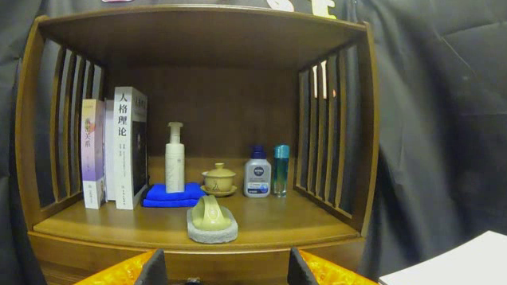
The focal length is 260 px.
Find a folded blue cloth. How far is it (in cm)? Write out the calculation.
Location: (171, 196)
Opposite edges: (147, 195), (205, 195)
Span in pixels = 205 - 147 = 58 px
Real span: about 12.1 cm
Distance from the camera = focal length * real span / span in pixels = 260 * 12.1 / 58 = 54.2 cm
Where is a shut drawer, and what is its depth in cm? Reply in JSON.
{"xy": [229, 279], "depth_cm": 33.1}
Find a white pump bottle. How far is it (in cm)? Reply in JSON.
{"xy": [174, 158], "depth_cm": 56.9}
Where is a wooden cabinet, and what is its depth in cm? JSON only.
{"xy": [197, 263], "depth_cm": 32.4}
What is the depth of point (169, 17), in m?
0.34
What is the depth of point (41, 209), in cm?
34.7
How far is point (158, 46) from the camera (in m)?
0.48
